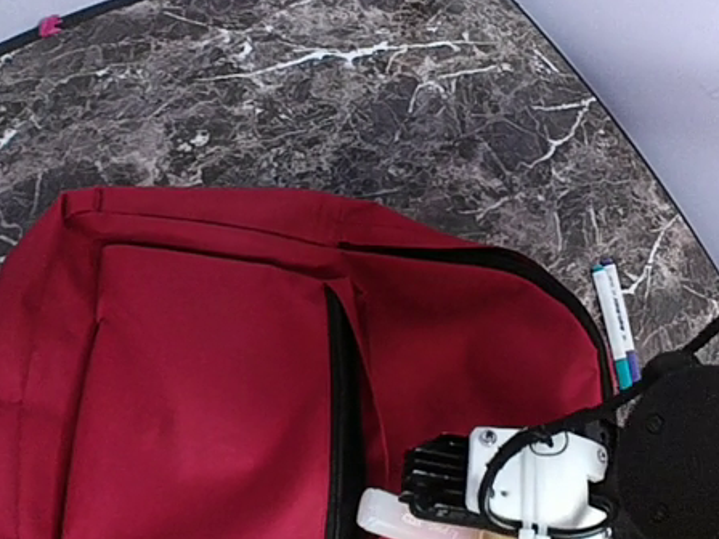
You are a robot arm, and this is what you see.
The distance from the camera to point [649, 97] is twenty-four inches.
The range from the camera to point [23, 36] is sixteen inches.
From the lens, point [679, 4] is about twenty-one inches away.
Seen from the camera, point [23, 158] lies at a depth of fourteen inches.
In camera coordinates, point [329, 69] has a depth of nineteen inches.
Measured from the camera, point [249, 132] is seventeen inches away.
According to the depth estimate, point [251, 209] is fifteen inches from the camera.
